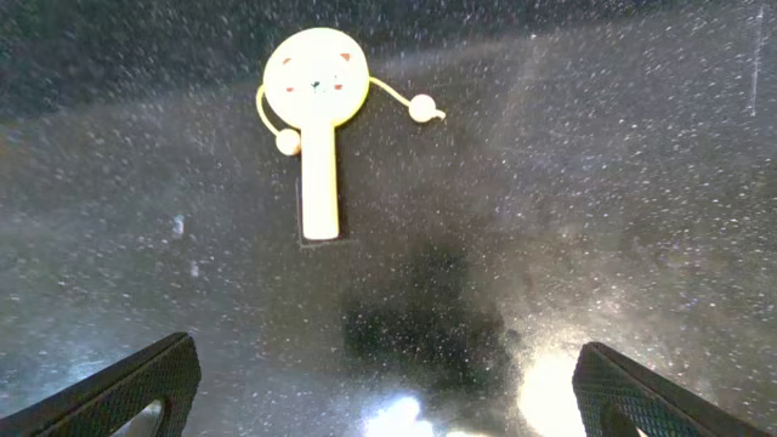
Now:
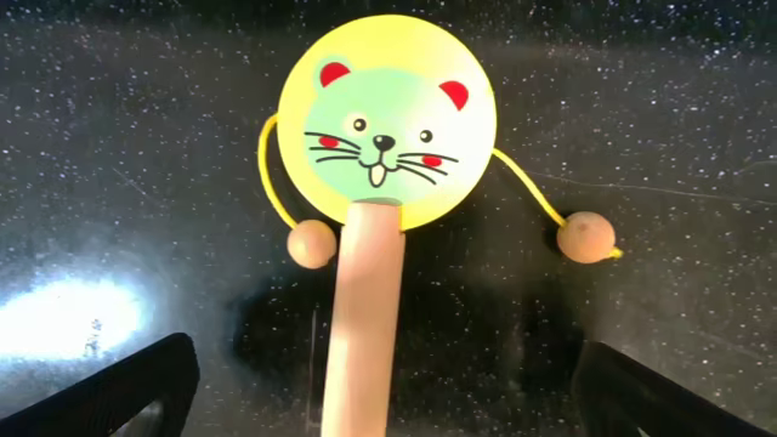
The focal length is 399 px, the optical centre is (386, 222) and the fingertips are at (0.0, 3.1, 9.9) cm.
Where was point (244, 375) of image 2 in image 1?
[262, 227]
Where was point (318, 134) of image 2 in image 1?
[285, 88]
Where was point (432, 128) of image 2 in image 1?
[336, 73]
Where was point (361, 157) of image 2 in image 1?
[306, 93]
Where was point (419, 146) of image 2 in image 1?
[331, 82]
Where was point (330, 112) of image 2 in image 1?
[288, 77]
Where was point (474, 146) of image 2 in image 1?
[357, 76]
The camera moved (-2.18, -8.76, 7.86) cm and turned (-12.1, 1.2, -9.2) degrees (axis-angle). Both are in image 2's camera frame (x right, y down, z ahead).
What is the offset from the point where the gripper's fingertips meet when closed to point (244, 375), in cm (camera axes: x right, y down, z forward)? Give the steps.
Same point in image 1: (262, 227)
Lens distortion: small
Corrected for the turn = (262, 227) rotated by (12.1, -1.2, 9.2) degrees = (257, 120)
Disparity in y = 120 − 375 = -255 px
Pixels from centre = 120 − 222 = -102 px
Depth = (focal length × move down − pixels from centre × move ahead) ÷ disparity = (399 × (-8.76) − (-102) × 7.86) ÷ (-255) = (-3495.24 − (-801.72)) ÷ (-255) = -2693.52 ÷ (-255) = 10.6 cm
Right of the camera = (x − centre x) × depth ÷ focal length = (244 − 386) × 10.6 ÷ 399 = -3.8 cm
Down from the camera = (y − centre y) × depth ÷ focal length = (375 − 222) × 10.6 ÷ 399 = 4.1 cm
From the fingertips = (right, down, depth) − fingertips = (-3.8, 4.1, 10.6) − (0.0, 3.1, 9.9) = (-3.8, 1.0, 0.7) cm
Between the fingers? maybe
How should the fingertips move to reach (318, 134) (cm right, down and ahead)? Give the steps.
Same point in image 1: (285, 88)
Lens distortion: small
Corrected for the turn = (285, 88) rotated by (12.1, -1.2, 9.2) degrees = (297, -33)
Disparity in y = -33 − 134 = -167 px
Pixels from centre = -33 − 222 = -255 px
Depth = (focal length × move down − pixels from centre × move ahead) ÷ disparity = (399 × (-8.76) − (-255) × 7.86) ÷ (-167) = (-3495.24 − (-2004.3)) ÷ (-167) = -1490.94 ÷ (-167) = 8.9 cm
Right of the camera = (x − centre x) × depth ÷ focal length = (318 − 386) × 8.9 ÷ 399 = -1.5 cm
Down from the camera = (y − centre y) × depth ÷ focal length = (134 − 222) × 8.9 ÷ 399 = -2.0 cm
From the fingertips = (right, down, depth) − fingertips = (-1.5, -2.0, 8.9) − (0.0, 3.1, 9.9) = (-1.5, -5.1, -1.0) cm
Between the fingers? no
